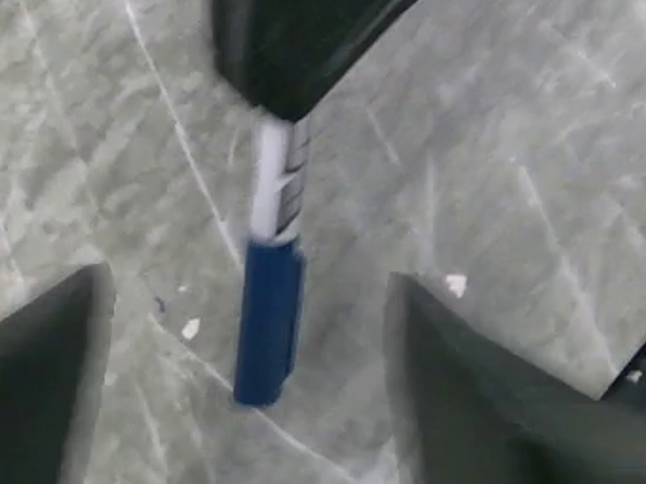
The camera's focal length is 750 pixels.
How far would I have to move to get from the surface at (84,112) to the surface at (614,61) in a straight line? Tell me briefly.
Around 23.0 cm.
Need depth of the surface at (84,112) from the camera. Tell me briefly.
Maybe 28.4 cm.
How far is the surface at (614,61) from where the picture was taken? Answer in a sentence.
The camera is 33.3 cm from the surface at (614,61).
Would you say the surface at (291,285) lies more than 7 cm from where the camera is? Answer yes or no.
yes
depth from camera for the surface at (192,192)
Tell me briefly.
Close to 28.8 cm.
